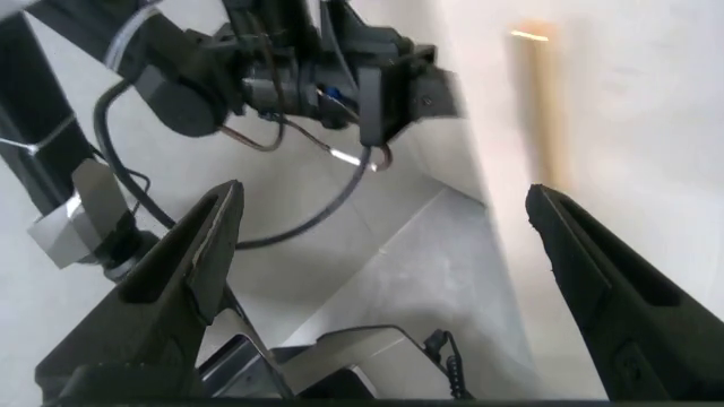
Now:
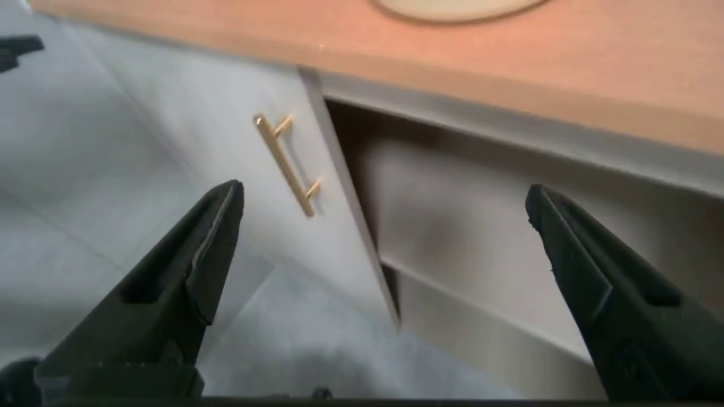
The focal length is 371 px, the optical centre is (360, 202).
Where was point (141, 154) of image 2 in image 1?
hidden
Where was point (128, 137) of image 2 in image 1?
hidden
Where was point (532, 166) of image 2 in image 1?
out of view
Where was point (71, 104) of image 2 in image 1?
out of view
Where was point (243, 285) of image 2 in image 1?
[406, 201]
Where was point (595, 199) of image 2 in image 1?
out of view
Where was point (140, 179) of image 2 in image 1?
hidden
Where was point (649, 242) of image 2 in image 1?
out of view
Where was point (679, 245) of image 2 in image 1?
out of view
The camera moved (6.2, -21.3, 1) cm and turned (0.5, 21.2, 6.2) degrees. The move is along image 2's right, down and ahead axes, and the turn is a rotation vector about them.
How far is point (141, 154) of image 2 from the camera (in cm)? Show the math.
Match in image 1: hidden, so can't triangulate
Estimated depth ≈ 66.5 cm
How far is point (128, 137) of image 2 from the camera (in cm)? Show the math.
Match in image 1: hidden, so can't triangulate
Estimated depth ≈ 63.7 cm
